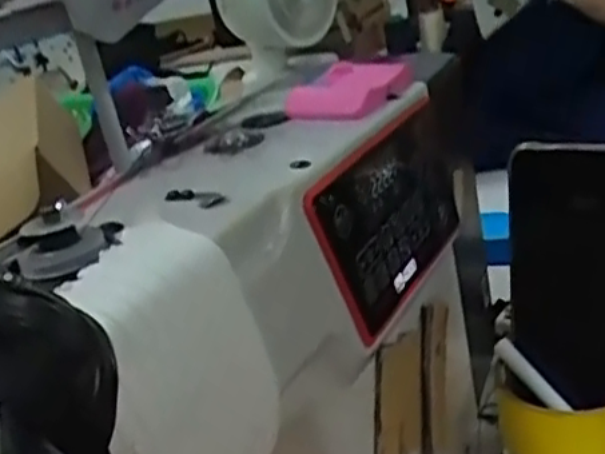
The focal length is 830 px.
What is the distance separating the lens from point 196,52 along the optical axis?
92.23 inches

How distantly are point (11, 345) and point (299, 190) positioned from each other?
0.14 m

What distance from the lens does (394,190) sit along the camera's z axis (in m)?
0.38

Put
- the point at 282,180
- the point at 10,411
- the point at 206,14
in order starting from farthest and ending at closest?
the point at 206,14, the point at 282,180, the point at 10,411

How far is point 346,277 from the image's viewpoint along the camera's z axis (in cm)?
33.7

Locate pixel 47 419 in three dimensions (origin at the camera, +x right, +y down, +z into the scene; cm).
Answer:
(-6.2, 4.7, 20.5)

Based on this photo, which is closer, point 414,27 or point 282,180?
point 282,180

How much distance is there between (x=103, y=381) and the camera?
0.22 meters

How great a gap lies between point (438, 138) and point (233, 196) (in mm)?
174

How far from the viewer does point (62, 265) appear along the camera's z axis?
26.1cm

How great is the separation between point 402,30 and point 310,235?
1245 mm

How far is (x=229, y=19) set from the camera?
1403 millimetres

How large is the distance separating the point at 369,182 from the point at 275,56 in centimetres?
103.8

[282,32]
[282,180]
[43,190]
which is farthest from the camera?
[282,32]

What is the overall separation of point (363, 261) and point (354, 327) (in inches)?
1.13

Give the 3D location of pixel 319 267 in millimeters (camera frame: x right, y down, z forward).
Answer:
(7, 16, 325)

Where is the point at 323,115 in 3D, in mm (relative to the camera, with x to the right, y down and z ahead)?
(10, -53, 394)

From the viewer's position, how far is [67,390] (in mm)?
212

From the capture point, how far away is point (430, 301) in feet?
1.41

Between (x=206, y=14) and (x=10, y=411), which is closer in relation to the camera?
(x=10, y=411)

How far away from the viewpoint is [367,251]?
1.159ft

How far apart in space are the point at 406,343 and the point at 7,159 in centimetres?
45.3
